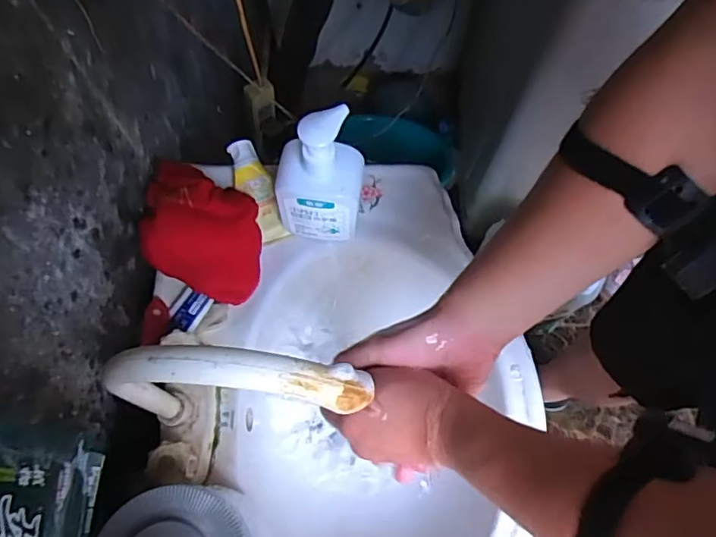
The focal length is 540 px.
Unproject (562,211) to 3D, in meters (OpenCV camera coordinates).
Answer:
(0.137, -0.038, 0.361)

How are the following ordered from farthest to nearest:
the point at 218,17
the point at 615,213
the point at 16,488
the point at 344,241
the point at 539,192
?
the point at 218,17, the point at 344,241, the point at 539,192, the point at 615,213, the point at 16,488

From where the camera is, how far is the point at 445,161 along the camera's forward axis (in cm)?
152.7

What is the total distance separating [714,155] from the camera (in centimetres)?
31.2

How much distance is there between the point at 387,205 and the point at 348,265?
0.084m

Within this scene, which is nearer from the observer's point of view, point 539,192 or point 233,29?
point 539,192

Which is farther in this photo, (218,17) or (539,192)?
(218,17)

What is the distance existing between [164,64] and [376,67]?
3.440 ft

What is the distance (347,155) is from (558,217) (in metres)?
0.224

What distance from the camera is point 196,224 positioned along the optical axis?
0.541 m

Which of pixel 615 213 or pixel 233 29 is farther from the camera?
pixel 233 29

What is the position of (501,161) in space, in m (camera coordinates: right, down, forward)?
(0.301, -0.223, 1.127)

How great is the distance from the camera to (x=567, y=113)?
0.955 metres

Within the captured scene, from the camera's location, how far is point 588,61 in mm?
877

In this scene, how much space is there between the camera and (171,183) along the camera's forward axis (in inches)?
22.35

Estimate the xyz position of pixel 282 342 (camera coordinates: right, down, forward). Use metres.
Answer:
(-0.089, 0.087, 0.636)

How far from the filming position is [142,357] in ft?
1.015

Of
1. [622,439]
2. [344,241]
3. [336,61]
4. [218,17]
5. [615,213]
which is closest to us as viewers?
[615,213]

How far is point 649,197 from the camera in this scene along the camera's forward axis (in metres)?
0.324

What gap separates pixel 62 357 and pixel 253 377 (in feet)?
0.699

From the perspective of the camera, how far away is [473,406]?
393mm

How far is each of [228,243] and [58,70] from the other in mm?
212

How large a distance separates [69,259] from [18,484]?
26.8 cm
